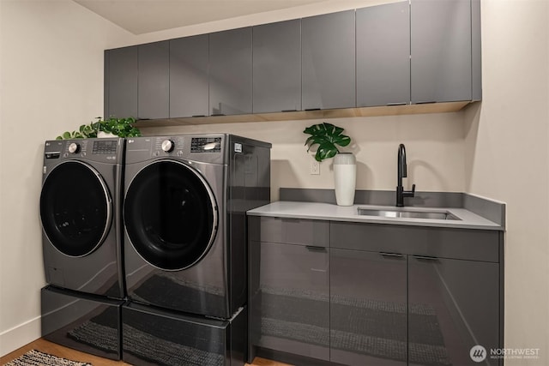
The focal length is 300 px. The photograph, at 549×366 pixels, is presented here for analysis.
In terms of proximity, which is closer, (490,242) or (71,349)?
(490,242)

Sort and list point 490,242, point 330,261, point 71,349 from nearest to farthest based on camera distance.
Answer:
point 490,242
point 330,261
point 71,349

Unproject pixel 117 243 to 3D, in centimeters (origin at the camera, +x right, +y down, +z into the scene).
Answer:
(-99, 39, 190)

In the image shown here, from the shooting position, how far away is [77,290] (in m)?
2.04

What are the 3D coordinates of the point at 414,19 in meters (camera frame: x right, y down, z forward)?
(0.85, -0.99, 1.82)

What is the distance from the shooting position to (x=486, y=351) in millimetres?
1460

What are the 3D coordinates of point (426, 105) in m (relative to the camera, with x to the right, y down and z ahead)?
(0.96, -0.49, 1.88)

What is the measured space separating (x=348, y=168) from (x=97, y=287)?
1.89 m

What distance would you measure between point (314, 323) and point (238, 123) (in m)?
1.70

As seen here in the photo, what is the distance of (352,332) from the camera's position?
168cm

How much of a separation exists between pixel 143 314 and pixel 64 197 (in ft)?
3.19

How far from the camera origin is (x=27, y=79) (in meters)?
2.08

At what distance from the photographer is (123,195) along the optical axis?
1896mm

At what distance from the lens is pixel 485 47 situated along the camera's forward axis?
1652 millimetres

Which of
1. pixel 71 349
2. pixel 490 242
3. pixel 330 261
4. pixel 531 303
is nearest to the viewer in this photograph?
pixel 531 303

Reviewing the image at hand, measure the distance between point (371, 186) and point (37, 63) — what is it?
8.48 ft

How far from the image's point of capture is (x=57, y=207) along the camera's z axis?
2078mm

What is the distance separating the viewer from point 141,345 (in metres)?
1.84

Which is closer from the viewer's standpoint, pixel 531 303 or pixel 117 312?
pixel 531 303

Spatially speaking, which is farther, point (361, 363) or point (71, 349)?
point (71, 349)

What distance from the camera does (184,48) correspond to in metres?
2.38

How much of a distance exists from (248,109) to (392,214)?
1.30 metres

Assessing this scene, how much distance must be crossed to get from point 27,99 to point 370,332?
8.77 feet
